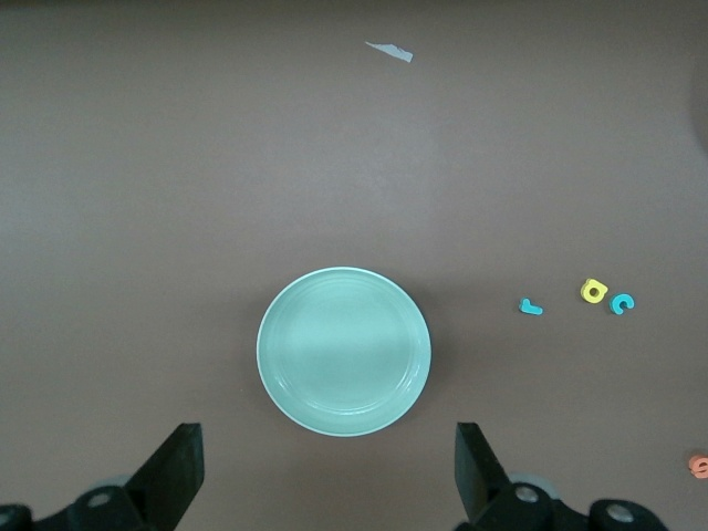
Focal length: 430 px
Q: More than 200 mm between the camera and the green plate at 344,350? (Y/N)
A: Y
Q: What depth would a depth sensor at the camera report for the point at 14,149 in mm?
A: roughly 490 mm
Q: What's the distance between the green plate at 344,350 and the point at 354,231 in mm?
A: roughly 139 mm
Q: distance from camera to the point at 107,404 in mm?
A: roughly 522 mm
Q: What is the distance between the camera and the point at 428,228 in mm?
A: roughly 491 mm
